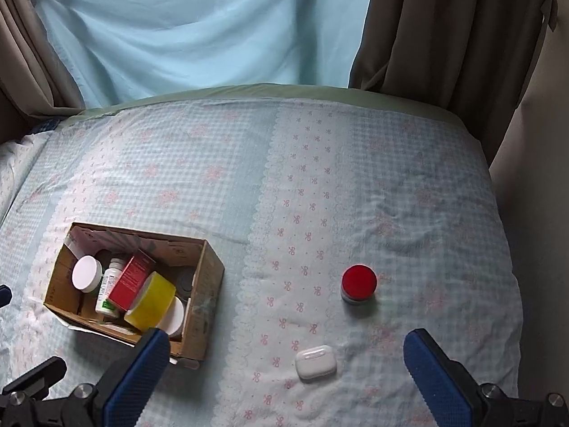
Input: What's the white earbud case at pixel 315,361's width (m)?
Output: 0.056 meters
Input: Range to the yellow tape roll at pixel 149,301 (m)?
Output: 0.338 meters
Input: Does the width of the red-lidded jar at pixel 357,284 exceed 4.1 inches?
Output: no
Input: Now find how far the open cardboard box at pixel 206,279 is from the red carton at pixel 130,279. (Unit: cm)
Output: 13.8 centimeters
